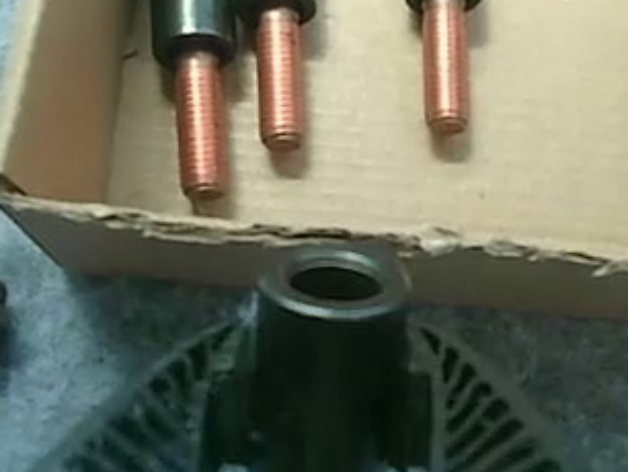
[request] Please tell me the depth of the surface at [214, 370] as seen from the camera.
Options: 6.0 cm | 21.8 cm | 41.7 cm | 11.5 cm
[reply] 11.5 cm
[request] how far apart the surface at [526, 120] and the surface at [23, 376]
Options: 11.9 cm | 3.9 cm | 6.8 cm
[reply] 11.9 cm
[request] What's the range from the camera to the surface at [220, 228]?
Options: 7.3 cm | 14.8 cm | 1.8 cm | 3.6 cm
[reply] 14.8 cm
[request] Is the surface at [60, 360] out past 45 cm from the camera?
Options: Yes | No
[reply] No
